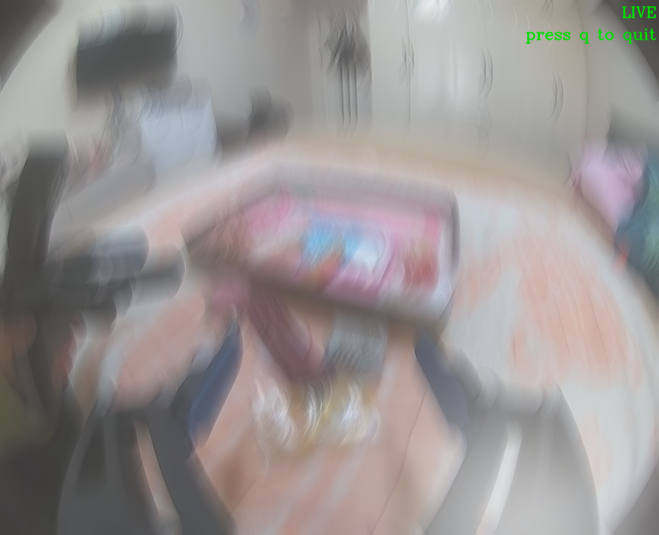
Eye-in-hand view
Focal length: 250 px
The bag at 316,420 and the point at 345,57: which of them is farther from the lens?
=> From the camera's viewpoint, the farther of the bag at 316,420 and the point at 345,57 is the point at 345,57.
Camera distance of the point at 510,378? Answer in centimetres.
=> The point at 510,378 sits 14.7 centimetres from the camera.
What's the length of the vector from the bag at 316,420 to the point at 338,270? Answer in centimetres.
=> The direct distance between the bag at 316,420 and the point at 338,270 works out to 16.6 centimetres.
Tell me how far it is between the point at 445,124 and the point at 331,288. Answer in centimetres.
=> A straight line from the point at 445,124 to the point at 331,288 would be 259.5 centimetres long.
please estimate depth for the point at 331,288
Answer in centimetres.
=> By my estimate, the point at 331,288 is 20.0 centimetres from the camera.
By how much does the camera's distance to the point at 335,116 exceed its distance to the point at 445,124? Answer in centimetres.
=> The point at 335,116 is farther from the camera than the point at 445,124 by 91.6 centimetres.
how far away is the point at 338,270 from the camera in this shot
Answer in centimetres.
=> The distance between the lens and the point at 338,270 is 27.1 centimetres.
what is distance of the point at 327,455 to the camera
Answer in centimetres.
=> The point at 327,455 is at a depth of 12.2 centimetres.
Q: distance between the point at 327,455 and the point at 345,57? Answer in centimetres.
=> The actual distance between the point at 327,455 and the point at 345,57 is close to 345.0 centimetres.
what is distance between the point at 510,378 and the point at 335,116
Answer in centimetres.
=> The segment joining the point at 510,378 and the point at 335,116 has a length of 349.9 centimetres.
